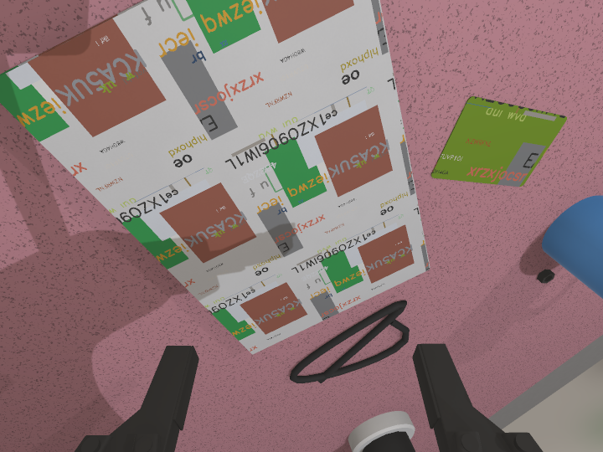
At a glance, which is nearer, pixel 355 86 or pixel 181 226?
pixel 355 86

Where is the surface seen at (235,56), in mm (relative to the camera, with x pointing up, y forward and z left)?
(71, 146, 27)

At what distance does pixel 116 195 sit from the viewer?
168mm

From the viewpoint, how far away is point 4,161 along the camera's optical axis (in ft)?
0.520

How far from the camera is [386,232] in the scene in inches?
9.17

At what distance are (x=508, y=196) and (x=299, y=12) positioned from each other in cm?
21.1

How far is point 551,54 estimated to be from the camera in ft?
0.662

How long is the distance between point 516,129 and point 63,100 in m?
0.251

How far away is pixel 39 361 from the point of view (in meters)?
0.237

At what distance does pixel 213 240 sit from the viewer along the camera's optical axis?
19.9 cm

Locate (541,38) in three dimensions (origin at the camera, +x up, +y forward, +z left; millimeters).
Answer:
(104, 194, -133)

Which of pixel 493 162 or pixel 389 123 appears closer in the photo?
pixel 389 123

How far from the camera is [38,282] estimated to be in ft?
0.657

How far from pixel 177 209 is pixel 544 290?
382 mm

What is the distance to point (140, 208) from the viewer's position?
0.175 meters

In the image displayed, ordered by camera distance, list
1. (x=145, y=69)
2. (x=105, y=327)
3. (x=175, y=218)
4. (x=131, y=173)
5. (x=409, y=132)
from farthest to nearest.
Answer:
(x=105, y=327) → (x=409, y=132) → (x=175, y=218) → (x=131, y=173) → (x=145, y=69)

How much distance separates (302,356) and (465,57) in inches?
10.38

